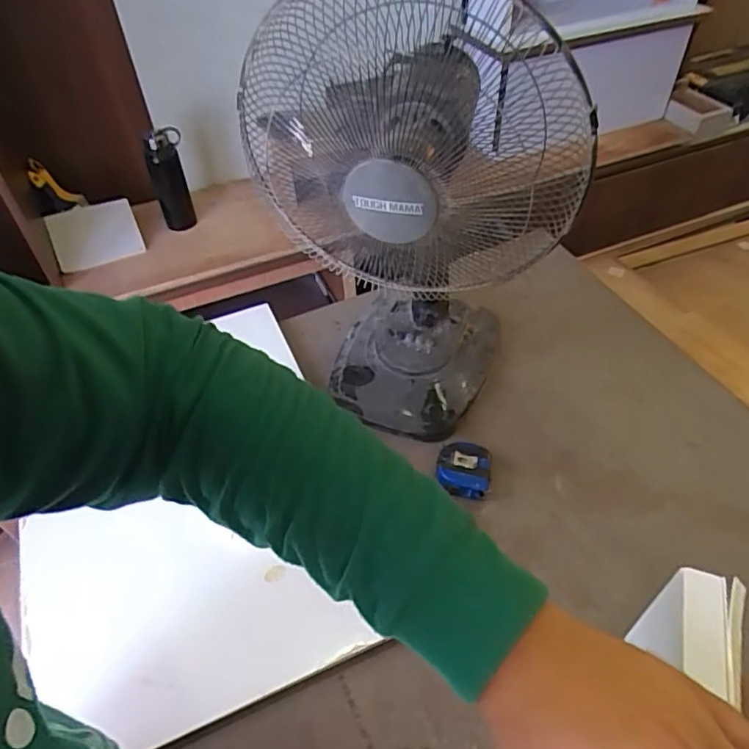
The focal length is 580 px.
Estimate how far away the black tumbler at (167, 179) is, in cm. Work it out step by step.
Endpoints: (159, 128), (179, 232)
Actual size ≈ 30.5 cm
Apparent size = √((179 − 159)² + (232 − 128)²) = 106 px
Depth = focal length × actual size / apparent size = 580 × 30.5 / 106 = 166.9 cm
